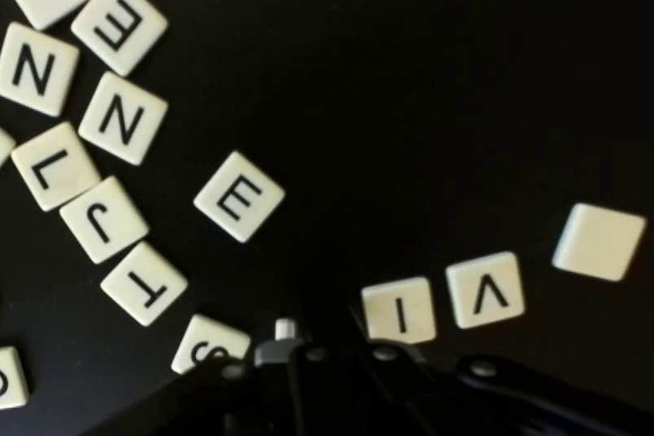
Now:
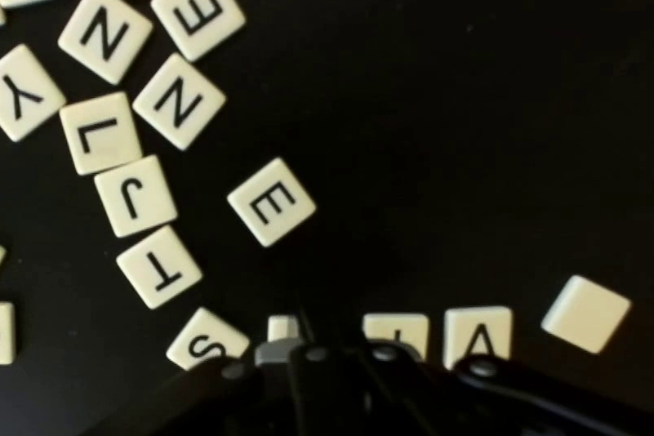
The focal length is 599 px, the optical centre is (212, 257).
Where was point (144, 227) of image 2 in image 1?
[119, 248]
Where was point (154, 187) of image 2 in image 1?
[119, 207]
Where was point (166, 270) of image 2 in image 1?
[150, 286]
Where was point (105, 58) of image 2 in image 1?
[40, 93]
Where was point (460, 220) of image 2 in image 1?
[438, 173]
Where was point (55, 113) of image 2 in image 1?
[7, 158]
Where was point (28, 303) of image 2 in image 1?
[28, 344]
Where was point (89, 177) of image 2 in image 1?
[54, 211]
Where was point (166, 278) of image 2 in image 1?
[152, 294]
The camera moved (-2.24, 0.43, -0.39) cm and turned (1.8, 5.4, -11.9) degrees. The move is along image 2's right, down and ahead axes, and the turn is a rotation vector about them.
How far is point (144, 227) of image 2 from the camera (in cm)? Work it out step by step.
In image 1: (119, 248)
Lens distortion: small
Without the rotation = (119, 248) rotated by (-1.8, -5.4, 11.9) degrees = (63, 241)
Shift in x = 63 - 144 = -81 px
Pixels from centre = 63 - 212 = -149 px
Depth = (focal length * move right - pixels from centre * move ahead) / shift = (599 * (-2.24) - (-149) * (-0.39)) / (-81) = (-1341.76 - 58.11) / (-81) = -1399.87 / (-81) = 17.3 cm
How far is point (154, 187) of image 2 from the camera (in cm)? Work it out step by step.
In image 1: (119, 207)
Lens distortion: small
Without the rotation = (119, 207) rotated by (-1.8, -5.4, 11.9) degrees = (72, 201)
Shift in x = 72 - 154 = -82 px
Pixels from centre = 72 - 212 = -140 px
Depth = (focal length * move right - pixels from centre * move ahead) / shift = (599 * (-2.24) - (-140) * (-0.39)) / (-82) = (-1341.76 - 54.6) / (-82) = -1396.36 / (-82) = 17.0 cm
